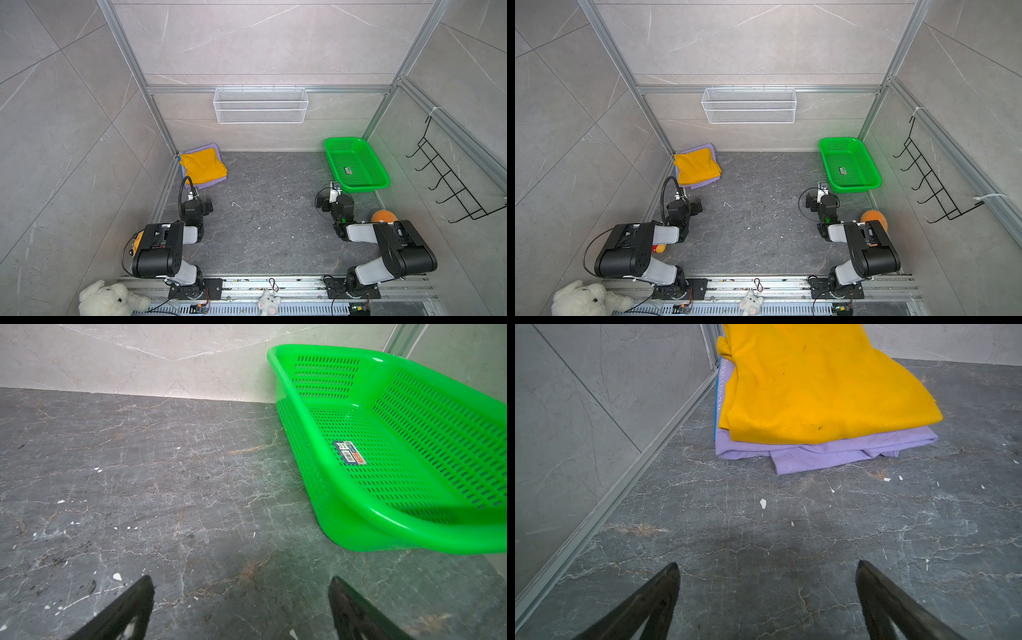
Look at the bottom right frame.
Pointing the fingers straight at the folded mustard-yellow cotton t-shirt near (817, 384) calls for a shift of 48 mm right and 84 mm up.
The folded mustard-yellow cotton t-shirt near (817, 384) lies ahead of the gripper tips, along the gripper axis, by 133 mm.
